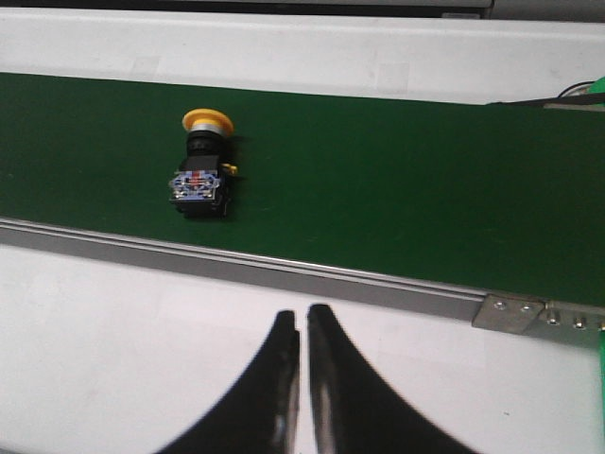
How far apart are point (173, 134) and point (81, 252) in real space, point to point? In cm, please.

14.4 cm

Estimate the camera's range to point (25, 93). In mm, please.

440 mm

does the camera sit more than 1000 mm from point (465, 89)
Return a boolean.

false

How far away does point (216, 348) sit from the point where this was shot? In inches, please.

14.7 in

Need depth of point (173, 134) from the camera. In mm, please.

393 mm

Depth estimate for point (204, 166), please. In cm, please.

33.9 cm

